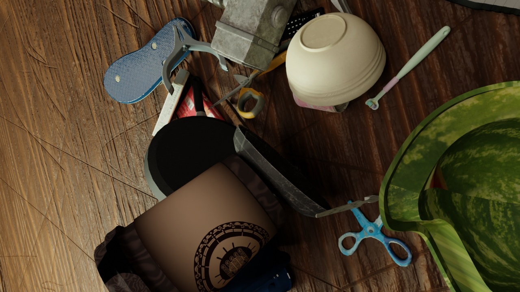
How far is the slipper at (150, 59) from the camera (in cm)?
89.0
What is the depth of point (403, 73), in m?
0.538
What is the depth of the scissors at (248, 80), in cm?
65.6
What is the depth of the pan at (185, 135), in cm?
72.3
